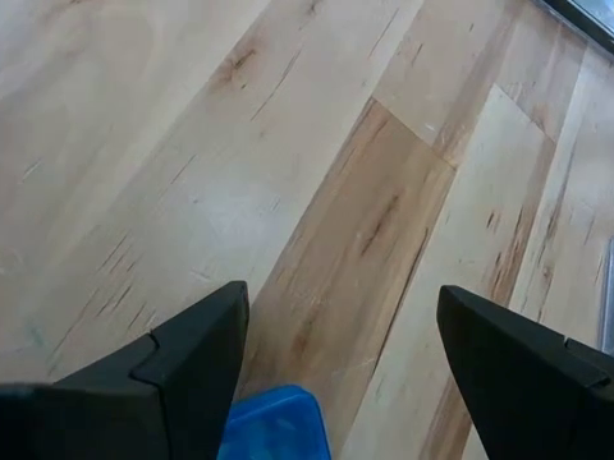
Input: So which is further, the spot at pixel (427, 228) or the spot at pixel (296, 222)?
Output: spot at pixel (427, 228)
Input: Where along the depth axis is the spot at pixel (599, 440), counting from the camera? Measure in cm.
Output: 5.6
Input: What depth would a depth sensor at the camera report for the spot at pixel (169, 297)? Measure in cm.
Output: 10.5
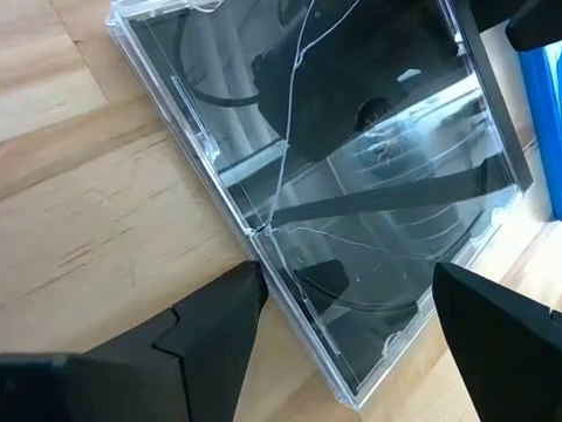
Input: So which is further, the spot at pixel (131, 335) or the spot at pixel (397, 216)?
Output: spot at pixel (397, 216)
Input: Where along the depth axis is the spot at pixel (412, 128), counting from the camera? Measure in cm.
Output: 13.1
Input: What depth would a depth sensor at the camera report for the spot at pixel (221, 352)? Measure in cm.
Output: 7.7
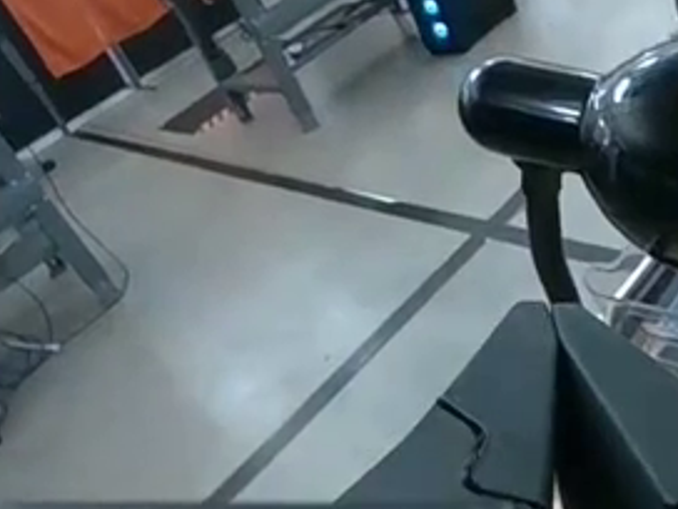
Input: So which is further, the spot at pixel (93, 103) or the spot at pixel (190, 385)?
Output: spot at pixel (93, 103)
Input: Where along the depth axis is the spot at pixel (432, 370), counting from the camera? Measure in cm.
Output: 211.4
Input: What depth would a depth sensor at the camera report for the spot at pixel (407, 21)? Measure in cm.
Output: 434.8
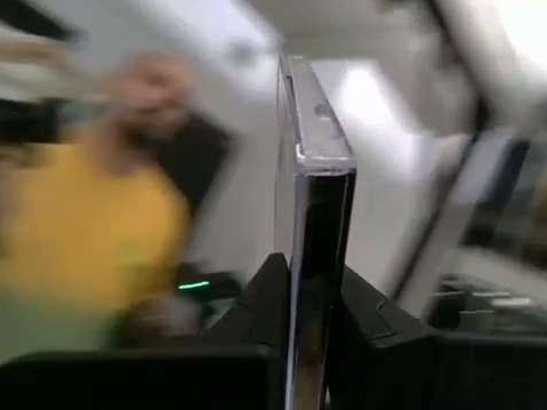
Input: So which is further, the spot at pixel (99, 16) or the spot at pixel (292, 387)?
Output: spot at pixel (99, 16)
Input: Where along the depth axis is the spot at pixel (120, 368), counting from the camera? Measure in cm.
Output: 3.4
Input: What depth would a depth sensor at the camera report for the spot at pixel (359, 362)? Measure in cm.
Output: 6.2
